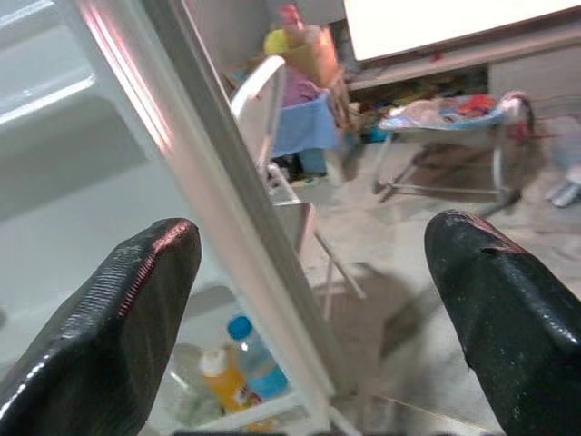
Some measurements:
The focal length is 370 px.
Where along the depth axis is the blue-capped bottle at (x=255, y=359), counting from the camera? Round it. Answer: About 50 centimeters
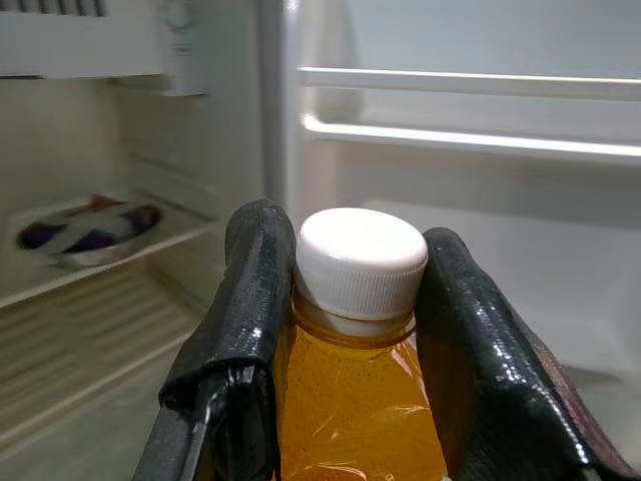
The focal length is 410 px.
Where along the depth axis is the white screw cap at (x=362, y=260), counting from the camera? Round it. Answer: About 7 centimeters
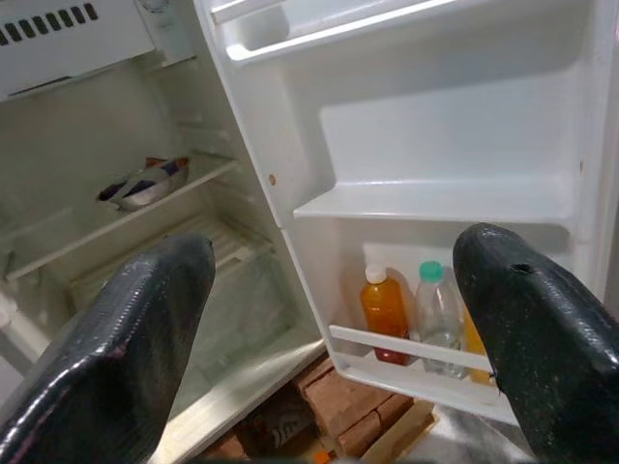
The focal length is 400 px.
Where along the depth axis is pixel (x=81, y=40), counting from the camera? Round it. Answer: About 50 centimeters
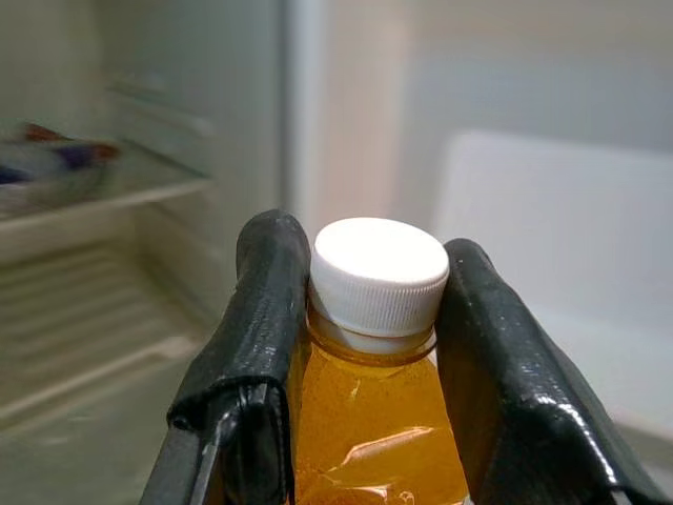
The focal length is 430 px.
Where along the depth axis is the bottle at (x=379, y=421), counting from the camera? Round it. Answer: About 9 centimeters
